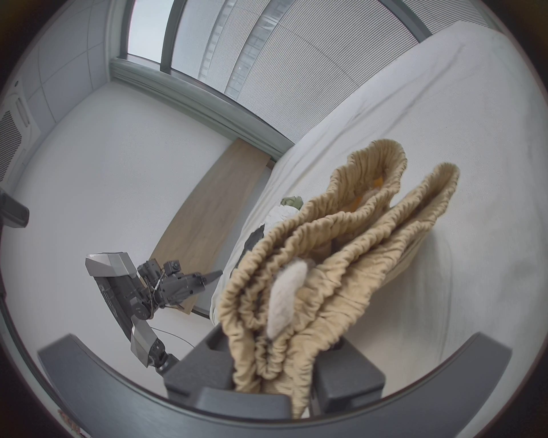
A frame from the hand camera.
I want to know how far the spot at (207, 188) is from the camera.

About 106.1 centimetres

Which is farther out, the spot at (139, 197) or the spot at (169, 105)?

The spot at (169, 105)

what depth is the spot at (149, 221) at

About 85.1 centimetres

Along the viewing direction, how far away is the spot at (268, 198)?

About 95.5 centimetres

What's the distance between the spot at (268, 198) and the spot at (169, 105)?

About 148.7 centimetres

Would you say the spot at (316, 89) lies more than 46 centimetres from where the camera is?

Yes

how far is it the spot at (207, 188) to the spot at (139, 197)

About 53.2 centimetres

